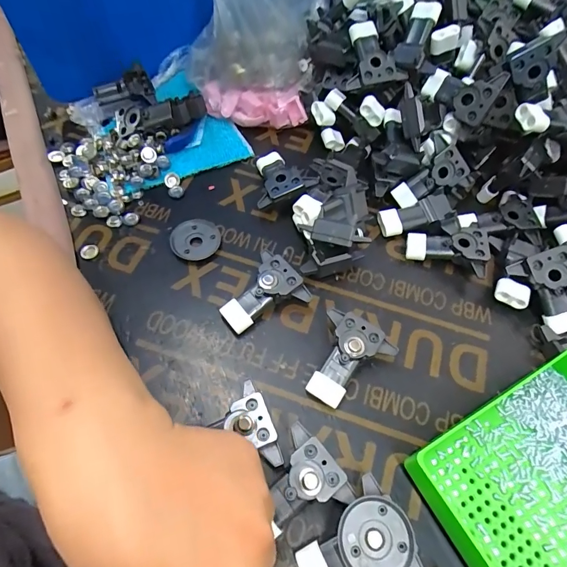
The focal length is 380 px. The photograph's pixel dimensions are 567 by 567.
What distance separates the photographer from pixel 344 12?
0.392 meters

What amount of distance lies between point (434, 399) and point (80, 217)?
34.0 centimetres

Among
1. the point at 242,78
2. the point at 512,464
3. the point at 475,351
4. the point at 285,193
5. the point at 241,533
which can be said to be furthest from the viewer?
the point at 242,78

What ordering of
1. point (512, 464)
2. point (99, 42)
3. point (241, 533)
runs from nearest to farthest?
point (241, 533) < point (512, 464) < point (99, 42)

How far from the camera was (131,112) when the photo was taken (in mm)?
375

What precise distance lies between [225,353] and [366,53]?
0.304 meters

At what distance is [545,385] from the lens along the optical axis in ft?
0.907

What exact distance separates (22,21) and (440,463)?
609mm

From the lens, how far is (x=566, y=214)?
34.6 cm

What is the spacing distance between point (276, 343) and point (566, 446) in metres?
0.211

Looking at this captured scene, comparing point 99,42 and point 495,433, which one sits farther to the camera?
point 99,42

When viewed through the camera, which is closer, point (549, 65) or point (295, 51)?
point (549, 65)

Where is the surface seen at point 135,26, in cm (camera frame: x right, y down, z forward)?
(-17.2, -30.0, 44.4)

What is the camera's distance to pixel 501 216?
35.0cm

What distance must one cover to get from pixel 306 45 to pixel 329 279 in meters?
0.252

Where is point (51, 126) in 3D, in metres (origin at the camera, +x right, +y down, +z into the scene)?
(-0.247, -0.167, 0.406)

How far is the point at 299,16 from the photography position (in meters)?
0.395

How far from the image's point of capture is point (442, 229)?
351mm

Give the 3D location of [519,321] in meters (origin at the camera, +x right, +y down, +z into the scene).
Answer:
(0.198, 0.032, 0.320)

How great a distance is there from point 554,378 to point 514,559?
124mm

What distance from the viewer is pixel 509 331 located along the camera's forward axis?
12.48 inches

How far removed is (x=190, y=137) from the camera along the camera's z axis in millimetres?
388
